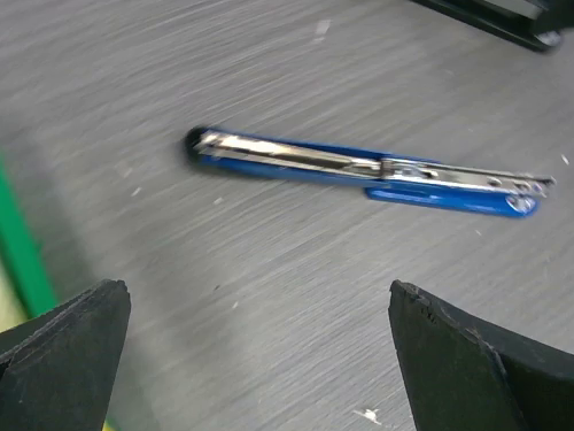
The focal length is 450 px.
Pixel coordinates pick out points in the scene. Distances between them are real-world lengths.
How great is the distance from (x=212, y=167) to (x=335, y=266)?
113 mm

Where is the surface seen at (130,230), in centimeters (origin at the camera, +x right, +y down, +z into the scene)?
(-10.4, 1.0, 29.5)

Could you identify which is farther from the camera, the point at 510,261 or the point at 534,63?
the point at 534,63

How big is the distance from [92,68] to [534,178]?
33.6 cm

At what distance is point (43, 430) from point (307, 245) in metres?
0.249

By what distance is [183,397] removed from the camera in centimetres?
28.6

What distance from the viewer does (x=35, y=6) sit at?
1.001 feet

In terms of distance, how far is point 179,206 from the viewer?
1.008ft

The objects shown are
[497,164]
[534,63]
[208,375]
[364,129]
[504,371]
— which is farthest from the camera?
[534,63]

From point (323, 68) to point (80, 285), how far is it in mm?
237

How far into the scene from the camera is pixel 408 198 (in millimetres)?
348

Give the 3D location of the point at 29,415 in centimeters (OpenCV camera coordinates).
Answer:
(-5.0, 3.8, 8.2)

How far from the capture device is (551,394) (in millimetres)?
67

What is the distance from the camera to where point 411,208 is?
0.355 m

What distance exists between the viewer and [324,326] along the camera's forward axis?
1.049 feet

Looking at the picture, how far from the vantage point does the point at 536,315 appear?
0.369m

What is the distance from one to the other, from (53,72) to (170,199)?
0.116 metres

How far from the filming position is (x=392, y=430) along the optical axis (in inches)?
12.59

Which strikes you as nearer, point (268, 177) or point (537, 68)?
point (268, 177)

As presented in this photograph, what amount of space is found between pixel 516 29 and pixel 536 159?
0.115 metres

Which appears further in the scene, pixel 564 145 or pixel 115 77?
pixel 564 145

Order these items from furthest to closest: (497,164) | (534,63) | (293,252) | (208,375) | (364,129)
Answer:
(534,63) > (497,164) > (364,129) > (293,252) > (208,375)

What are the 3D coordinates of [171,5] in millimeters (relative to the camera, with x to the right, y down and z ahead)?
(-85, -154, 332)
